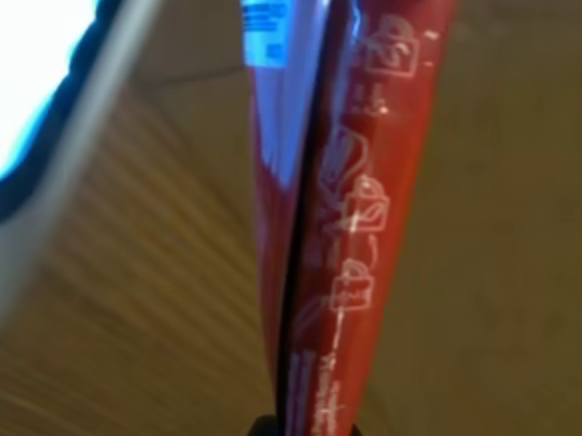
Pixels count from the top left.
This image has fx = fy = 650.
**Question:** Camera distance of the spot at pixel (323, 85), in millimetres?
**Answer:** Relative to the camera, the spot at pixel (323, 85) sits at a depth of 67 millimetres.

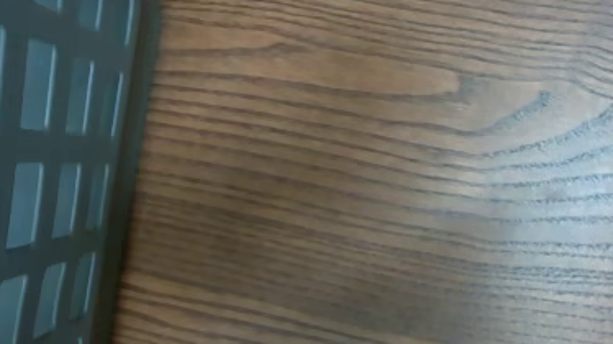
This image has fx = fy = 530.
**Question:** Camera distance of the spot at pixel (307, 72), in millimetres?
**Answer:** Relative to the camera, the spot at pixel (307, 72) sits at a depth of 253 millimetres.

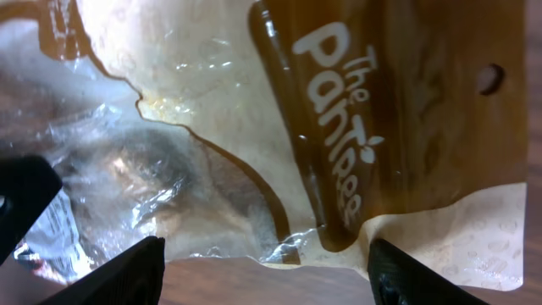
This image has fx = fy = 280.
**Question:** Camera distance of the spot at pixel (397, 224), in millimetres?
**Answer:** Relative to the camera, the spot at pixel (397, 224) sits at a depth of 98 millimetres.

